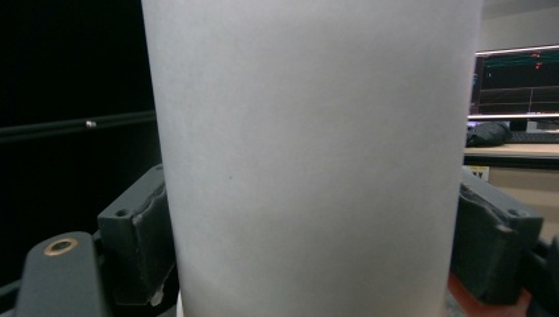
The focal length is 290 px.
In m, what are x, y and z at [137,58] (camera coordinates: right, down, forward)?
(-0.532, -0.375, 1.077)

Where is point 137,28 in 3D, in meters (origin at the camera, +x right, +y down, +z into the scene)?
(-0.530, -0.488, 1.072)

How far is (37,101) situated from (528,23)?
14.515ft

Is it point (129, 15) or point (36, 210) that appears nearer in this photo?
point (36, 210)

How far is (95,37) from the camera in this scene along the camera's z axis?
95.1cm

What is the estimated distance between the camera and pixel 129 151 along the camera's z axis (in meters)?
1.065

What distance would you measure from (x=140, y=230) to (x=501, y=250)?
81 millimetres

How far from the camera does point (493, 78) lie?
1.470m

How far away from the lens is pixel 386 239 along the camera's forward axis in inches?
2.07

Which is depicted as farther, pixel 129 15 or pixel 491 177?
pixel 491 177

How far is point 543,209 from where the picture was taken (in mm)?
1234

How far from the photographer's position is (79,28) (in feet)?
2.985

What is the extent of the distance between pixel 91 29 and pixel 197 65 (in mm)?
1152

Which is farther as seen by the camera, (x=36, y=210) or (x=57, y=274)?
(x=36, y=210)

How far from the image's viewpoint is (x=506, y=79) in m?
1.452

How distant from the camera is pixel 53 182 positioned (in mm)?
860

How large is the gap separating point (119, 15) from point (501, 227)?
124.6cm
